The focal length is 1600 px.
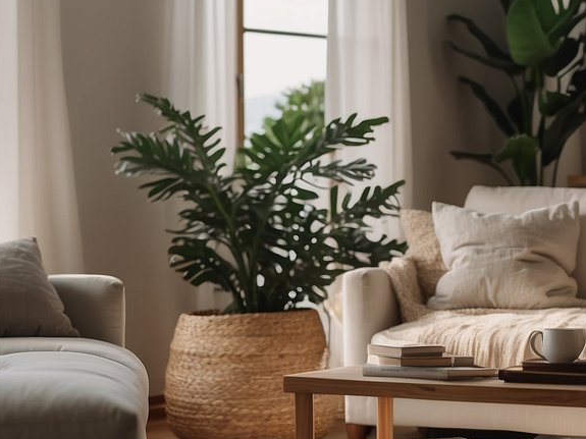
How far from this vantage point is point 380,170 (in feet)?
20.3

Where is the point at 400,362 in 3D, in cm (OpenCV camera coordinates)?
(26, 35, 387)

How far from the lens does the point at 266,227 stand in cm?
515

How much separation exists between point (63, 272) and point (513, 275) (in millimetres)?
1429

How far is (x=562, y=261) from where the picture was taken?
5231 millimetres

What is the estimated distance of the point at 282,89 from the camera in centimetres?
629

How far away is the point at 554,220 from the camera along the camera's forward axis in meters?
5.25

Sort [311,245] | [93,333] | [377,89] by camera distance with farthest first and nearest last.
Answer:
[377,89]
[311,245]
[93,333]

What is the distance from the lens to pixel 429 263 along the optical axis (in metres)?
5.32

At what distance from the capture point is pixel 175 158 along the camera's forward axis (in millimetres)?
5072

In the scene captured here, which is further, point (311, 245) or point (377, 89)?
point (377, 89)

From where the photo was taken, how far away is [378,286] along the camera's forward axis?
5107 millimetres

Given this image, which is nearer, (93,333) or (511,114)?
(93,333)

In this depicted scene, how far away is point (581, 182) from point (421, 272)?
1572 millimetres

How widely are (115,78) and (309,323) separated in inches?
43.4

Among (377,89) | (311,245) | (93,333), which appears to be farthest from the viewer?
(377,89)

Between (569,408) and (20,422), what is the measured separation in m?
2.05

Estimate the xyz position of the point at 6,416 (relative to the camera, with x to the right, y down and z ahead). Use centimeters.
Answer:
(-55, 38, 316)

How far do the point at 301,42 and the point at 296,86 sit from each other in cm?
18

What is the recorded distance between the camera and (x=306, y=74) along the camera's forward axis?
252 inches

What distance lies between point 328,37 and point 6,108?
5.03 feet

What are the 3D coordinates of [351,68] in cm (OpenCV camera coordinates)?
(22, -58, 612)
